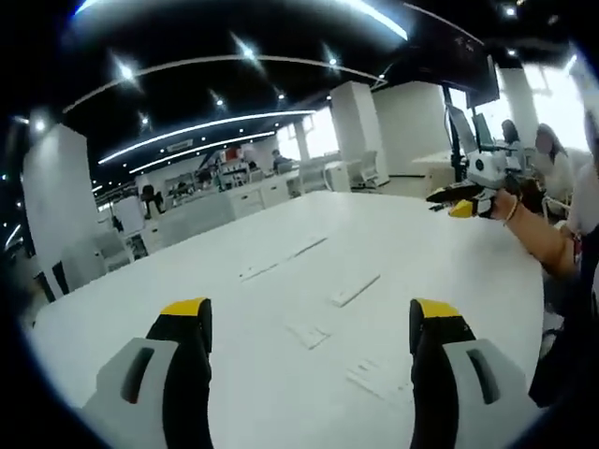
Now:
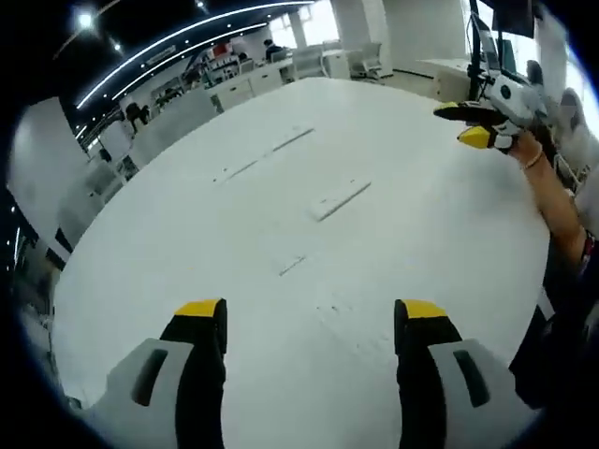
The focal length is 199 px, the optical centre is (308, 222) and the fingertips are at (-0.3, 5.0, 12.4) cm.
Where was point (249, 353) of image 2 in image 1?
[281, 410]
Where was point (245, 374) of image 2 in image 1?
[276, 426]
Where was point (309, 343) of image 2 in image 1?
[340, 397]
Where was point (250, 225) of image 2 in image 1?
[277, 313]
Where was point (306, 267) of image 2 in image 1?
[332, 342]
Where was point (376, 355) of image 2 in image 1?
[402, 397]
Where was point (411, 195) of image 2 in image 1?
[416, 278]
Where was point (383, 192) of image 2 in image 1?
[393, 279]
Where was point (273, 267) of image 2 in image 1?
[301, 343]
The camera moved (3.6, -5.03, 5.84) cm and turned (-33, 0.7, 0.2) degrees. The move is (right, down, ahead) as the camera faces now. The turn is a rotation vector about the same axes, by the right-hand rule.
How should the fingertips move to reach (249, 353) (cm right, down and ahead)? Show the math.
Same point in image 1: (281, 410)
Lens distortion: too large to triangulate
Depth by eye ≈ 19.4 cm
Right of the camera ≈ -7.1 cm
Down from the camera ≈ 15.8 cm
From the fingertips = (right, down, depth) - fingertips = (-7.1, 15.8, 19.4) - (-0.3, 5.0, 12.4) = (-6.8, 10.8, 7.0) cm
Would closing now pinch that exact spot? no
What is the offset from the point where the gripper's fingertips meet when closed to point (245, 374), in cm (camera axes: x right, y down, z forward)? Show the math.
Same point in image 1: (276, 426)
Lens distortion: too large to triangulate
Depth by eye ≈ 17.5 cm
Right of the camera ≈ -7.4 cm
Down from the camera ≈ 18.0 cm
From the fingertips = (right, down, depth) - fingertips = (-7.4, 18.0, 17.5) - (-0.3, 5.0, 12.4) = (-7.1, 13.0, 5.1) cm
Would closing now pinch that exact spot? no
